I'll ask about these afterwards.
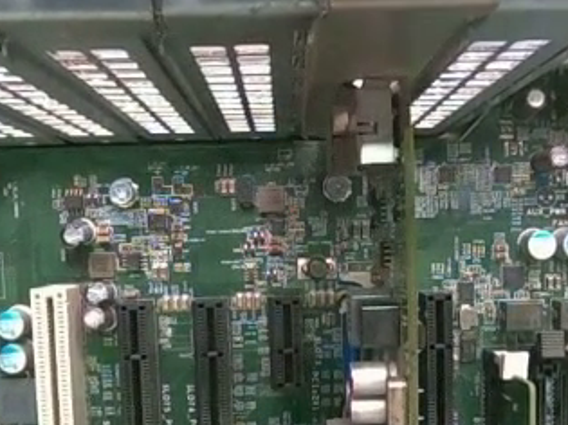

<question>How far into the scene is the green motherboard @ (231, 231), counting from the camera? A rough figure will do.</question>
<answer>About 20cm from the camera.</answer>
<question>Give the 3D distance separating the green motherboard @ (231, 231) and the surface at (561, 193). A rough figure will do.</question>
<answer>Looks like 9cm.</answer>
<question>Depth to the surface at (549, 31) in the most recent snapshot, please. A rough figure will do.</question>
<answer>Around 10cm.</answer>
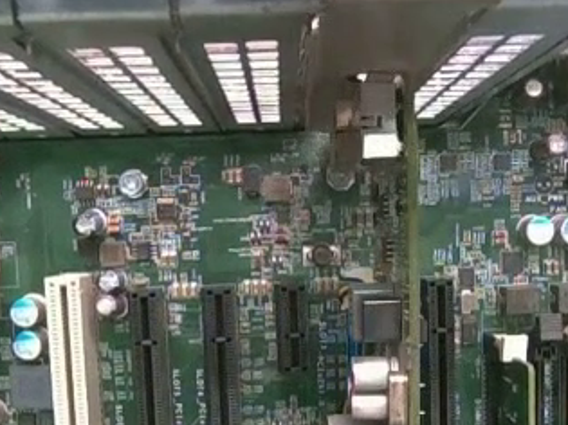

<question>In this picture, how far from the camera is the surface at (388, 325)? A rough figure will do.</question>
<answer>14cm.</answer>
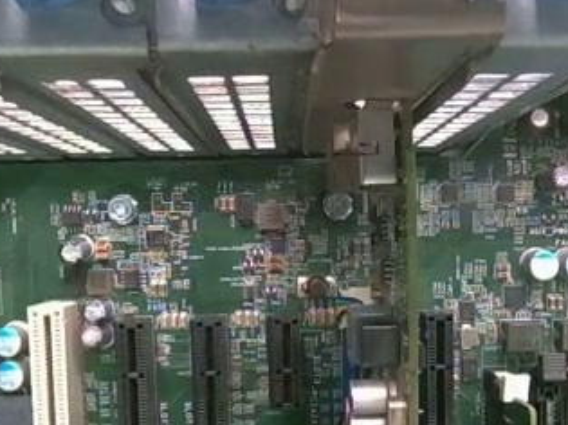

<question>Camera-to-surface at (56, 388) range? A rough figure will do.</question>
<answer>Looks like 18cm.</answer>
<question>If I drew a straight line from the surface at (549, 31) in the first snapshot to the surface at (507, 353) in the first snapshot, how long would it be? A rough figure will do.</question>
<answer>My estimate is 10cm.</answer>
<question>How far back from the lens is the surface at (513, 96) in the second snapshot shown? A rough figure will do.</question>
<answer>20cm.</answer>
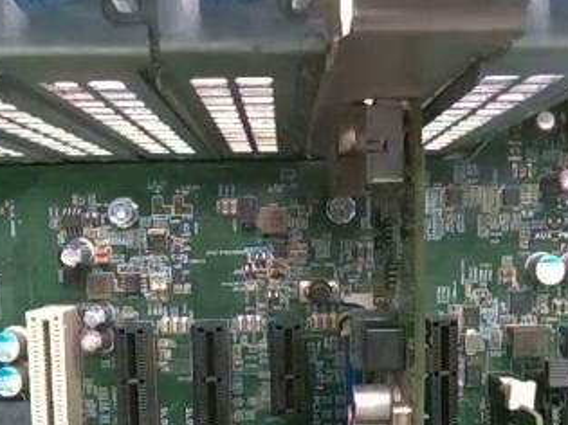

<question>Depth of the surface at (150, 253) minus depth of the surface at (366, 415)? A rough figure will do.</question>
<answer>Estimated 6cm.</answer>
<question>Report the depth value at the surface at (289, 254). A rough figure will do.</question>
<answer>Around 19cm.</answer>
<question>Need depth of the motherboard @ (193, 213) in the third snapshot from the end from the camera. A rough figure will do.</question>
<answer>It's roughly 20cm from the lens.</answer>
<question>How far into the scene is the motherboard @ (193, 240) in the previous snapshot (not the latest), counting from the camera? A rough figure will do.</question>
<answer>20cm.</answer>
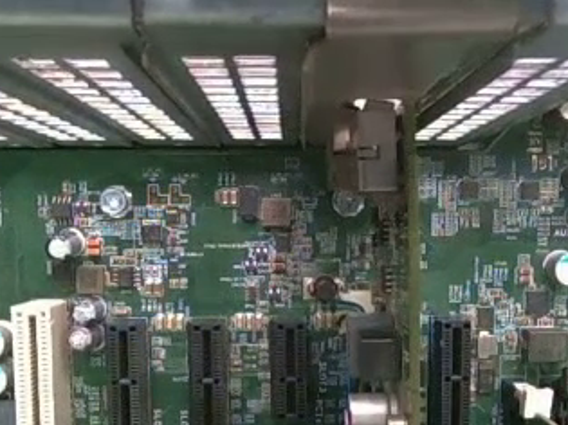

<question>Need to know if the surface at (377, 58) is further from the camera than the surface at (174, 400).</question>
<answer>no</answer>
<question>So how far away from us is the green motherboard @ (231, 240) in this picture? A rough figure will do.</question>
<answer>The camera is 18cm from the green motherboard @ (231, 240).</answer>
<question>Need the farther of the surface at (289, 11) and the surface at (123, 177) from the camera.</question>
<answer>My answer is the surface at (123, 177).</answer>
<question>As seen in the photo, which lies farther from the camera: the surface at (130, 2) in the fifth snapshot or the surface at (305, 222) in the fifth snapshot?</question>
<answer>The surface at (305, 222) in the fifth snapshot is farther.</answer>
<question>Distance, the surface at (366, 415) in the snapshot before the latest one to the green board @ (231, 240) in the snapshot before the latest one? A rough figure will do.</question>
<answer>That's roughly 8cm.</answer>
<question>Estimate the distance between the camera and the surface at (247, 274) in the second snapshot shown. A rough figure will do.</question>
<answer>Roughly 20cm.</answer>
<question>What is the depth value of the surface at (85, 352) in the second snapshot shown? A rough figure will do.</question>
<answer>Close to 19cm.</answer>
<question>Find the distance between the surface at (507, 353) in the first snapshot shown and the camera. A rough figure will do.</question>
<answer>I'd say 18cm.</answer>
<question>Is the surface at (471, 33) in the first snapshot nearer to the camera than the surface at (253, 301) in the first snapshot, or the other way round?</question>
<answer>The surface at (471, 33) in the first snapshot sits closer.</answer>
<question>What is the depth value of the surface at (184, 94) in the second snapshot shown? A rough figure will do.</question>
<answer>I'd estimate 15cm.</answer>
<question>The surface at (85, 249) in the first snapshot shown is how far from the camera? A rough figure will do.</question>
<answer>Roughly 20cm.</answer>
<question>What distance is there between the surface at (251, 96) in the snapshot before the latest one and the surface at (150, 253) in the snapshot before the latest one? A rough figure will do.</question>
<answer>Around 9cm.</answer>
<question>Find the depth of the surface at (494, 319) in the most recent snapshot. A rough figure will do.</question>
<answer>About 18cm.</answer>
